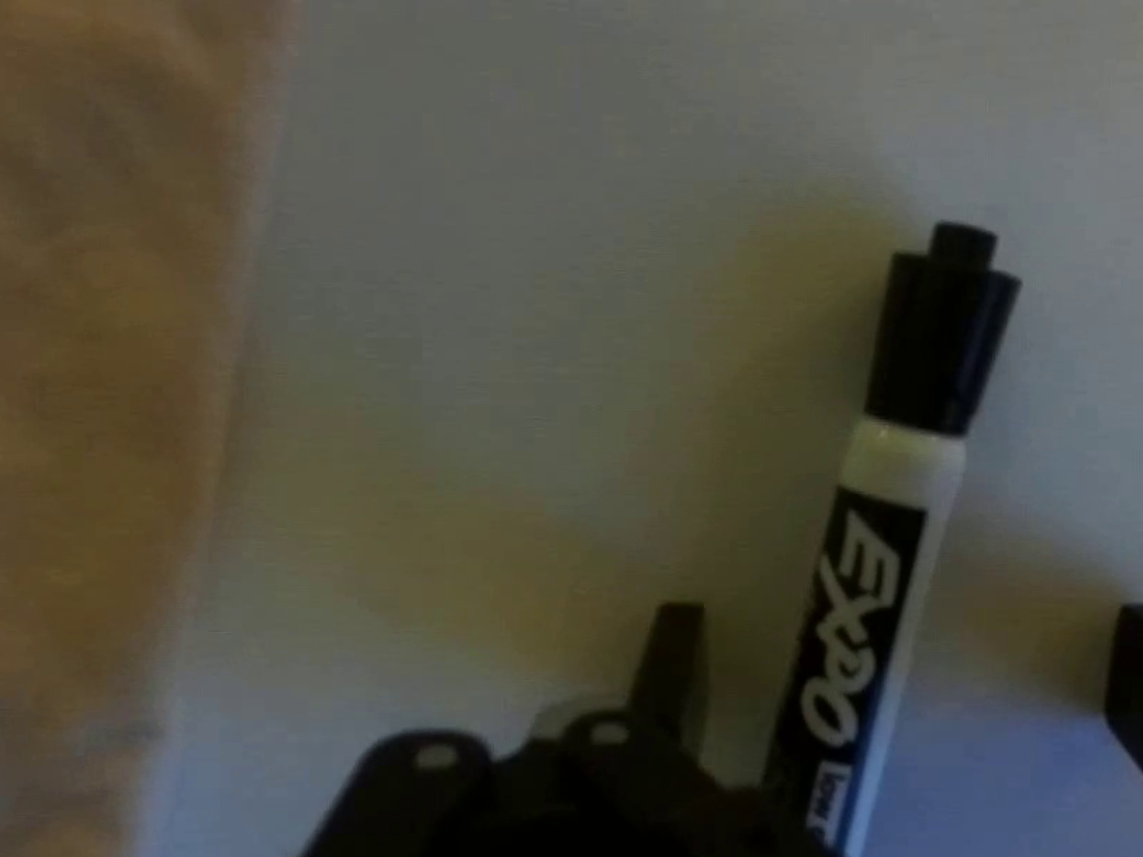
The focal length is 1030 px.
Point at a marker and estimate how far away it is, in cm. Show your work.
Pixel: (949, 300)
Edge pixels: (828, 520), (936, 550)
Apparent span = sqrt((936 - 828)**2 + (550 - 520)**2) = 112 px
True span ~ 1.6 cm
Depth = focal length * true span / apparent span = 1030 * 1.6 / 112 = 14.7 cm
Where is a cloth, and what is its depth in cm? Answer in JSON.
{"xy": [42, 128], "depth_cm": 14.3}
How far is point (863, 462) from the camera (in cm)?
14.8
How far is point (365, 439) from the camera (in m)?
0.15
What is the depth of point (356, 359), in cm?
15.2
